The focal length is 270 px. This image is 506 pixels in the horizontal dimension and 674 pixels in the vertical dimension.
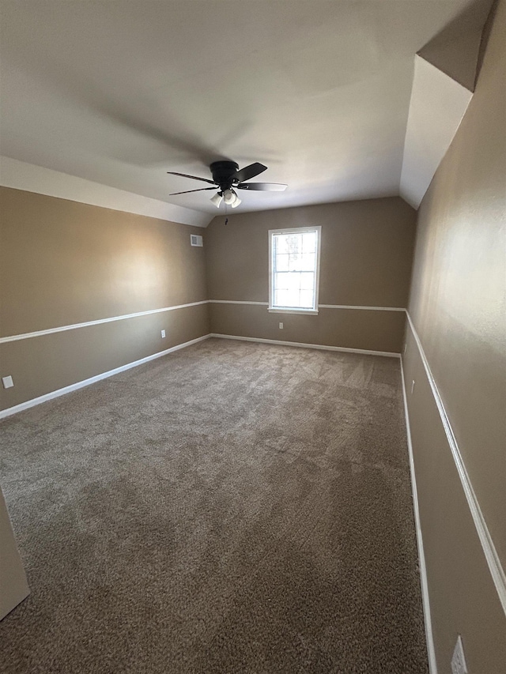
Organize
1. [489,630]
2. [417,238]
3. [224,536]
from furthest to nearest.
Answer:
[417,238] > [224,536] > [489,630]

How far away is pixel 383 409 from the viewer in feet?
9.30

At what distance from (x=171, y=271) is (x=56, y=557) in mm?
4132

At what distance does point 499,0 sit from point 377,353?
400cm

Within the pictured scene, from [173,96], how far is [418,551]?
293cm

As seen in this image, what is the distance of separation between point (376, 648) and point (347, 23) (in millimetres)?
2572

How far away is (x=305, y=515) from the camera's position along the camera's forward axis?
165 cm

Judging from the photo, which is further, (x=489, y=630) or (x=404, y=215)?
(x=404, y=215)

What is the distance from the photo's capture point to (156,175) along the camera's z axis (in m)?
2.96

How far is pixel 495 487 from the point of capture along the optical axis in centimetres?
66

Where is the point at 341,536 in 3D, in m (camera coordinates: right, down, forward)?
(0.50, 1.13, 1.51)

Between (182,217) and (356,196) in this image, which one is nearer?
(356,196)

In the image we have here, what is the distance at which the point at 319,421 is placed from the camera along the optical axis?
2635mm

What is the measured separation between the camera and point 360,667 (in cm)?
102

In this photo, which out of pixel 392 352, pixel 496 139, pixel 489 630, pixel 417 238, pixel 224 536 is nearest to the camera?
pixel 489 630

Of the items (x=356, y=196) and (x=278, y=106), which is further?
(x=356, y=196)

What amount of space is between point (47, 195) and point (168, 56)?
2.54 m

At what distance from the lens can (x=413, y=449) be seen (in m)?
2.03

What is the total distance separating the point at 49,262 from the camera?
3.09m

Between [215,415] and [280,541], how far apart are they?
4.76 feet

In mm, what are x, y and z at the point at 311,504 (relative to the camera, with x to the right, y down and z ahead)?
(376, 1084, 1728)

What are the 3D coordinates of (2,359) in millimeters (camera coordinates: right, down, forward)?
(-2614, 231, 2789)

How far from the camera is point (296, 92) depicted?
157 cm
